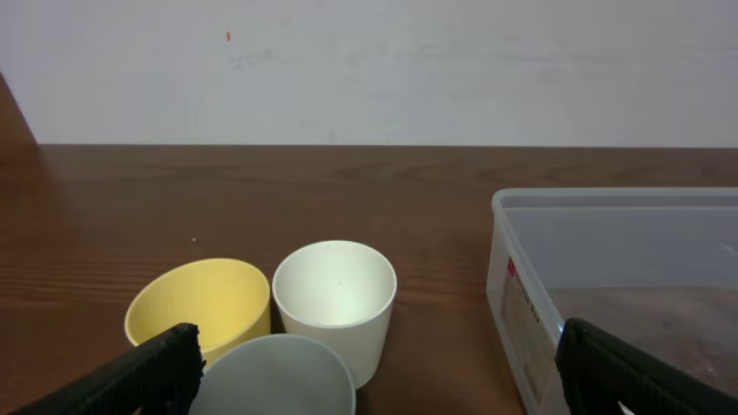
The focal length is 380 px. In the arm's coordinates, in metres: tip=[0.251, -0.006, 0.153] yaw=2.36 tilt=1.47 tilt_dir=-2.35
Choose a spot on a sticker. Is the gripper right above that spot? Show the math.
Sticker: at (521, 317)
Going straight down, the gripper lands: below the picture
Gap right in the picture ≈ 0.099 m
Gap up in the picture ≈ 0.104 m
Picture right, in the arm's axes = (cos(yaw), sin(yaw)) = (cos(2.36), sin(2.36)) = (-0.710, 0.704)
Picture up, in the arm's axes = (-sin(yaw), cos(yaw)) = (-0.704, -0.710)
Move = gap right * picture right + gap up * picture up = 0.099 * (-0.710, 0.704) + 0.104 * (-0.704, -0.710) = (-0.144, -0.004) m
Target = tip + move = (0.251, -0.006) + (-0.144, -0.004) = (0.107, -0.010) m
Length of the move = sqrt((-0.144)^2 + (-0.004)^2) = 0.144 m
Lined up (within 0.02 m)? 0.144 >= 0.02, so no
